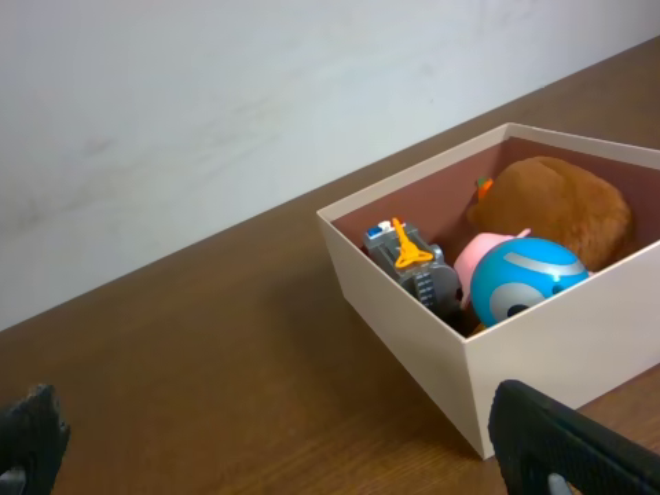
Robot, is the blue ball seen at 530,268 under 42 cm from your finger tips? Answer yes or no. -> yes
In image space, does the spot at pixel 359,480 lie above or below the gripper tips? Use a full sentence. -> The spot at pixel 359,480 appears below the gripper tips in the picture.
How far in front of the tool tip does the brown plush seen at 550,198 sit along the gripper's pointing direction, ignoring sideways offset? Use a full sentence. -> The approach-axis offset between the TCP and the brown plush seen at 550,198 is 21.7 cm.
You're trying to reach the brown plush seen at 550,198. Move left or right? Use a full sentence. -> To reach the brown plush seen at 550,198, the hand has to go right.
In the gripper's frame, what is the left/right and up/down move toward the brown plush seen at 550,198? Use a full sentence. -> In the tool frame, pointing the fingers straight at the brown plush seen at 550,198 calls for a shift of 18.3 cm to the right and 3.0 cm down.
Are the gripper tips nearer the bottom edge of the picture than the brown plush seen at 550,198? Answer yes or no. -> Yes.
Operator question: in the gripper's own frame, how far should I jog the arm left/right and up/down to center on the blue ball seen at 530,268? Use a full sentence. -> To center the blue ball seen at 530,268 on the tool axis, the gripper moves 13.5 cm to the right and 4.4 cm down.
